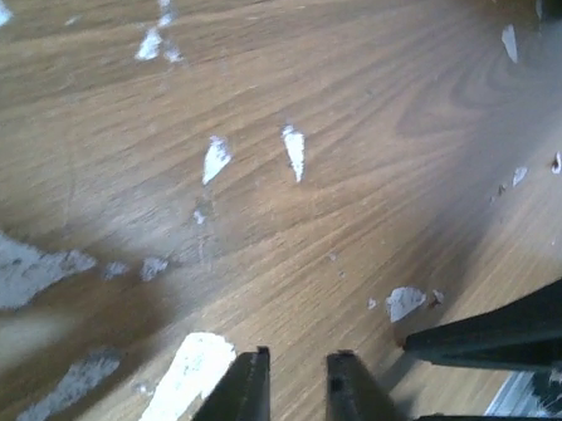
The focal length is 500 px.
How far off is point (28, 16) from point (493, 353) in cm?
18.1

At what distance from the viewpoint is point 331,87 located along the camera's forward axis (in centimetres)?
12.4

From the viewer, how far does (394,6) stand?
13.7cm

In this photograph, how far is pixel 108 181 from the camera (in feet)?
0.284

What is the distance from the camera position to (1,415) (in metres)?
0.082

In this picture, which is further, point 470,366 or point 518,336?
point 470,366

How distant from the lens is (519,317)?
0.525 feet

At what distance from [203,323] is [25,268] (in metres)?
0.041

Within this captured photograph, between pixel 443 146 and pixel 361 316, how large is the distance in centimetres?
6.8

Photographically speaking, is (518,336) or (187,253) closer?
(187,253)

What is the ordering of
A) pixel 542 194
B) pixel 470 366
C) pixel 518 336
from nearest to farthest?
pixel 518 336 < pixel 470 366 < pixel 542 194

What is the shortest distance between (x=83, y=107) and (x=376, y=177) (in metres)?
0.091

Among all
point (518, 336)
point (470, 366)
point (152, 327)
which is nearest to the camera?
point (152, 327)

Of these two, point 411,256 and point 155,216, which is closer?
point 155,216

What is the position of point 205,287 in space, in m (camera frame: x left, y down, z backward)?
(0.016, 0.017, -0.108)

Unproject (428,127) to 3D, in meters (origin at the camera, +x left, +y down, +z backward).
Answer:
(-0.050, -0.028, -0.165)

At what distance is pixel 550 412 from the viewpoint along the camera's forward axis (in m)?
0.375

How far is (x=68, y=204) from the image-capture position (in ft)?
0.270

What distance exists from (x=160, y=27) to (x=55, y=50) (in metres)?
0.019

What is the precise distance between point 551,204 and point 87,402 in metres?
0.291

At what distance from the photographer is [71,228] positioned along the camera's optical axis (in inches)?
3.29

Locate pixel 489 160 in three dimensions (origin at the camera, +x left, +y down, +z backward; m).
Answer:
(-0.091, -0.022, -0.211)

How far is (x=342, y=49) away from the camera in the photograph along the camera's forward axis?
0.125 m
